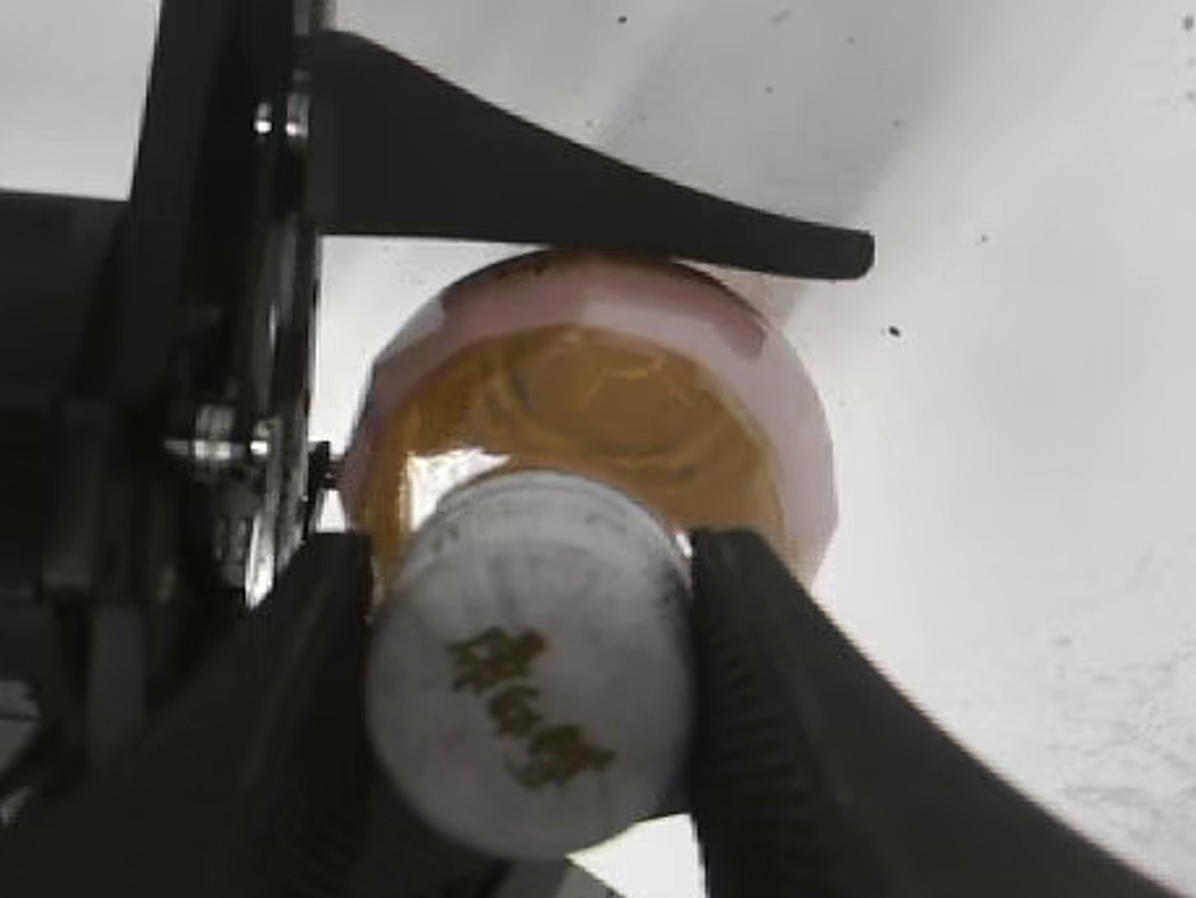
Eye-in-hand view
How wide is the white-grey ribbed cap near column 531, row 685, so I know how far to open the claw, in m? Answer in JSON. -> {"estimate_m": 0.027}
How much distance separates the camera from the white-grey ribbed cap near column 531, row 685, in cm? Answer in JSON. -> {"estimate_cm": 10.4}
